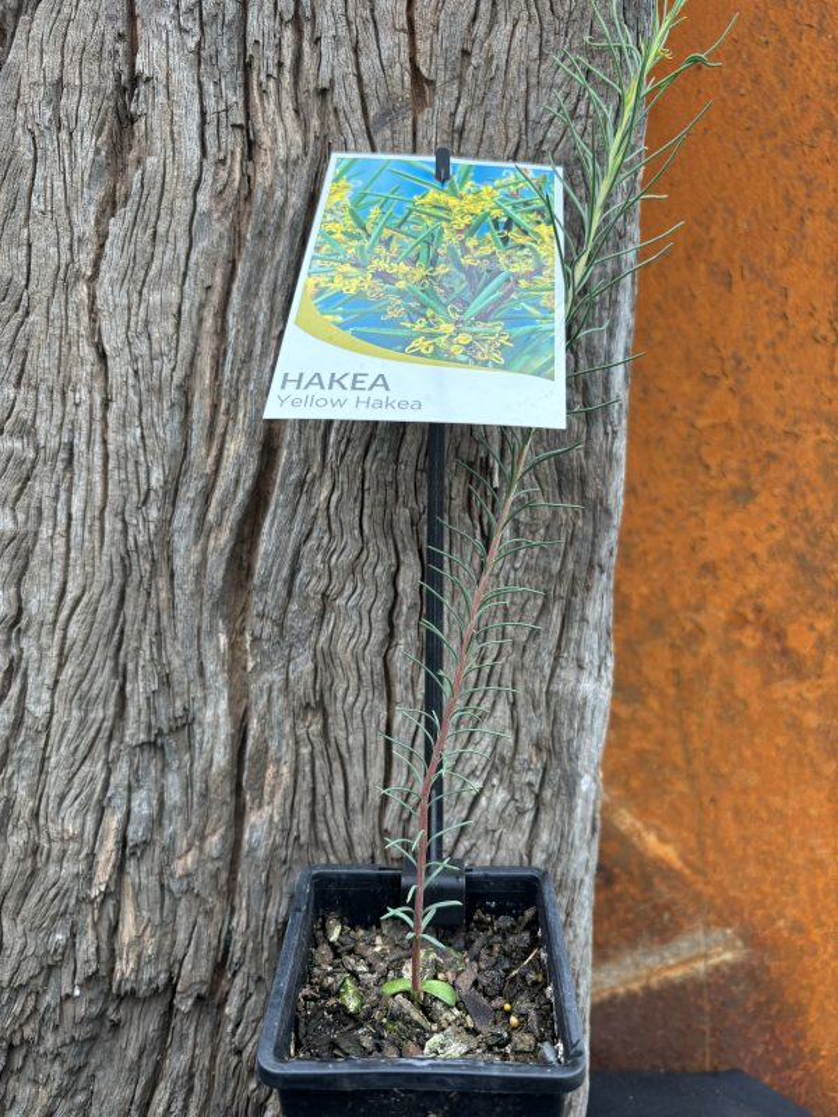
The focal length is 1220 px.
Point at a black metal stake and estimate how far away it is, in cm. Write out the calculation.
Location: (430, 662)
Edge pixels: (436, 154), (436, 925)
Size in the image = 925 − 154 = 771 px
Actual size ≈ 19.6 cm
Distance = focal length × actual size ÷ size in the image = 1220 × 19.6 ÷ 771 = 31.0 cm
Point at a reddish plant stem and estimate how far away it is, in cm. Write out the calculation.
Location: (453, 707)
Edge pixels: (415, 996), (532, 430)
Size in the image = √((532 − 415)² + (996 − 430)²) = 578 px
Actual size ≈ 13.4 cm
Distance = focal length × actual size ÷ size in the image = 1220 × 13.4 ÷ 578 = 28.3 cm
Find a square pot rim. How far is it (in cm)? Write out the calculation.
Location: (422, 1066)
Edge pixels: (266, 1012), (578, 1021)
Size in the image = √((578 − 266)² + (1021 − 1012)²) = 312 px
Actual size ≈ 6.5 cm
Distance = focal length × actual size ÷ size in the image = 1220 × 6.5 ÷ 312 = 25.4 cm
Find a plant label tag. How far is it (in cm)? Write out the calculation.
Location: (429, 296)
Edge pixels: (270, 391), (560, 221)
Size in the image = √((560 − 270)² + (391 − 221)²) = 336 px
Actual size ≈ 8.3 cm
Distance = focal length × actual size ÷ size in the image = 1220 × 8.3 ÷ 336 = 30.1 cm
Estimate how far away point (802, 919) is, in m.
0.420
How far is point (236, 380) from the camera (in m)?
0.327
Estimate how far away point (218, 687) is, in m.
0.328
